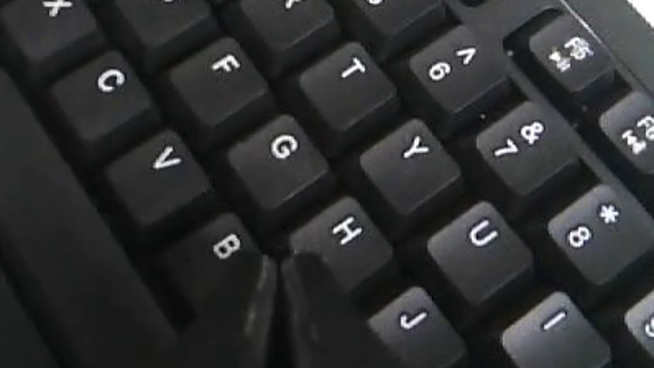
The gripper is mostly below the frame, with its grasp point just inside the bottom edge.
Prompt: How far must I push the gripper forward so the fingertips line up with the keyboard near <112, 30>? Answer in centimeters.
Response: Approximately 5.0 cm.

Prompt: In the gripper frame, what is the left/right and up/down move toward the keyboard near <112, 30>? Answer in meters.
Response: 0.030 m left / 0.037 m up.

